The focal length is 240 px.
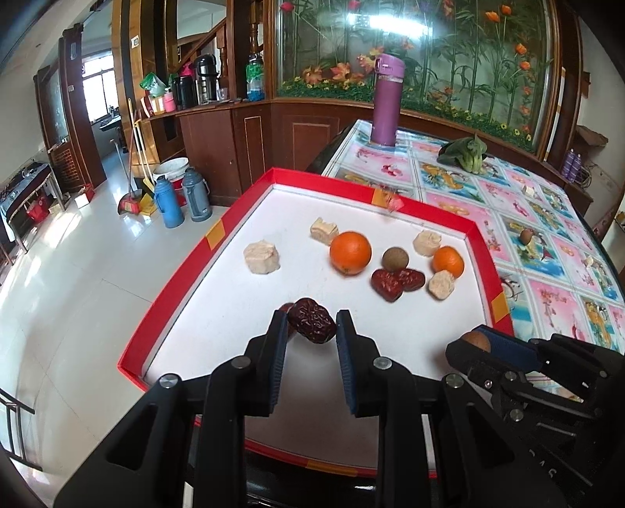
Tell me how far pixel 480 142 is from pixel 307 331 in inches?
22.39

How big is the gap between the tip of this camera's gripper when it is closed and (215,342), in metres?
0.07

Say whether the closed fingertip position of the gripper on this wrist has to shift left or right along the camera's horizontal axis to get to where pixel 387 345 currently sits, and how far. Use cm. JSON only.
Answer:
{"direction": "right", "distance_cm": 5.5}

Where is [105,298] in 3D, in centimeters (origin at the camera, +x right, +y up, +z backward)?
(-120.3, -24.0, -101.9)

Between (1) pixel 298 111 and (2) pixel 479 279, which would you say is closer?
(2) pixel 479 279

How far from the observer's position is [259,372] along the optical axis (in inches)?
2.98

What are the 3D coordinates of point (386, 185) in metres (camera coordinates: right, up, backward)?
(0.119, 0.113, -0.350)

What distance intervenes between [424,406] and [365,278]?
0.459ft

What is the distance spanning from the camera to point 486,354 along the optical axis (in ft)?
0.31

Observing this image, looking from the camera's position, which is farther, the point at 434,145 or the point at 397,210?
the point at 434,145

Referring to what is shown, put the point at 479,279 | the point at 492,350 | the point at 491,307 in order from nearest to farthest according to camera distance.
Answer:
the point at 492,350, the point at 491,307, the point at 479,279

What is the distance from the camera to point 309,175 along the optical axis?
271 mm

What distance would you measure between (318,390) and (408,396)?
0.09 metres

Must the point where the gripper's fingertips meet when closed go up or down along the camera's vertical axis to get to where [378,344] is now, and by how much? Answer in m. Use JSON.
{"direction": "down", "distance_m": 0.026}

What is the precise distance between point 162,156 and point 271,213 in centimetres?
192.1

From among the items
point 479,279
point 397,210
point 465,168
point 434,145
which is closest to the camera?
point 479,279

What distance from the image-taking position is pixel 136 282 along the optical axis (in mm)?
1123

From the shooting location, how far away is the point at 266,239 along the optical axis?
8.82 inches

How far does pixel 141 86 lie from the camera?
1.05 m

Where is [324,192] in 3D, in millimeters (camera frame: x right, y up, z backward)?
(17, 78, -278)

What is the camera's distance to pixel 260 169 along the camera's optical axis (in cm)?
149.5

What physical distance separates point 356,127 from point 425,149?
0.631 ft

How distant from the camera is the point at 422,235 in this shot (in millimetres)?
228

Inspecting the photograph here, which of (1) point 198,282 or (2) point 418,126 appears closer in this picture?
(1) point 198,282

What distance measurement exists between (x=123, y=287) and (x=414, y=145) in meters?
1.54

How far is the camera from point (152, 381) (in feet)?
0.40

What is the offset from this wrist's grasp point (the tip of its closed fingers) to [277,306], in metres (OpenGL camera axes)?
(-0.024, -0.001, -0.043)
